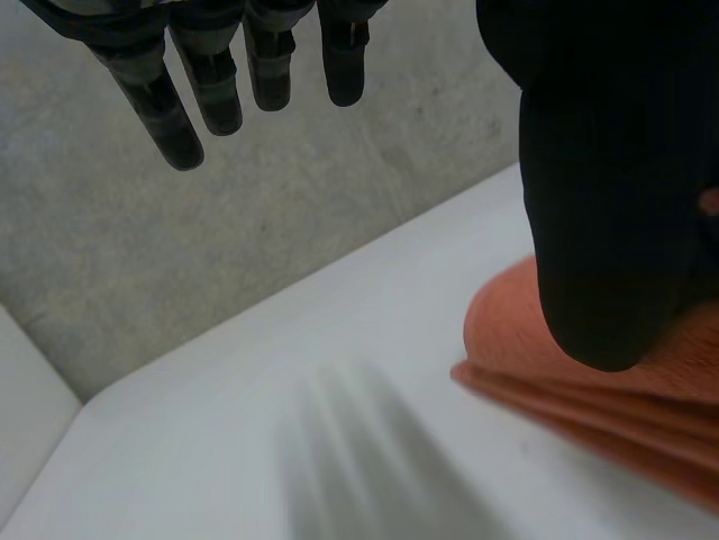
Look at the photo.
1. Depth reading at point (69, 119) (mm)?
578
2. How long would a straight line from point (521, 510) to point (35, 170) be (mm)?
677
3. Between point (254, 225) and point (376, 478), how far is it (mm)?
478
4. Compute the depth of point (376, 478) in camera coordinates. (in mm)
274
